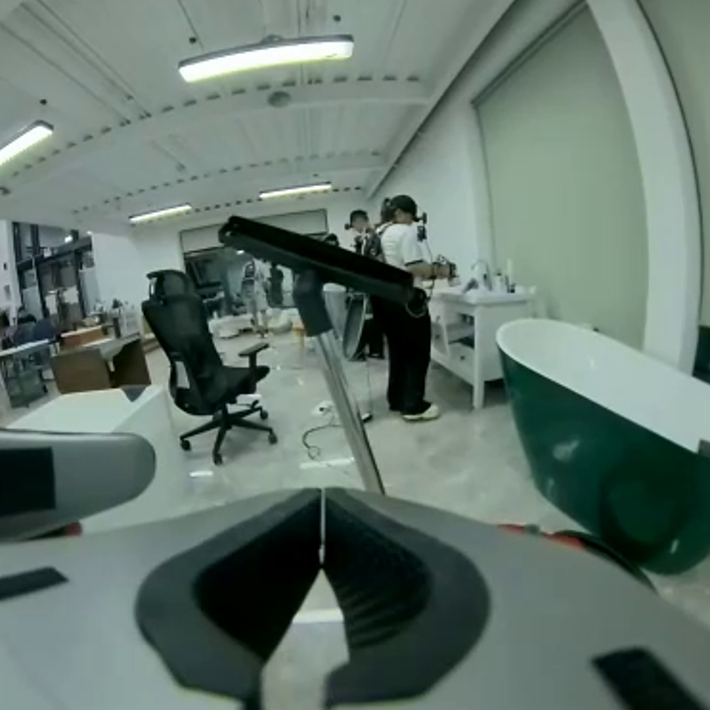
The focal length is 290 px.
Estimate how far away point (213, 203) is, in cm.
438.5
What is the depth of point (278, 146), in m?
3.48
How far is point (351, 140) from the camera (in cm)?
358.8
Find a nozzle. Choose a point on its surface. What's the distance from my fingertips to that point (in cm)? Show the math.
Where the fingertips would meet: at (307, 478), depth ~ 10.7 cm
Nozzle: at (312, 263), depth ~ 36.2 cm
Forward = object depth - fingertip depth = 36.2 - 10.7 = 25.5 cm
Right of the fingertips ~ -0.9 cm
Down from the fingertips ~ -15.4 cm
Straight-line distance = sqrt(forward**2 + right**2 + down**2) = sqrt(25.5**2 + (-0.9)**2 + (-15.4)**2) = 29.8 cm
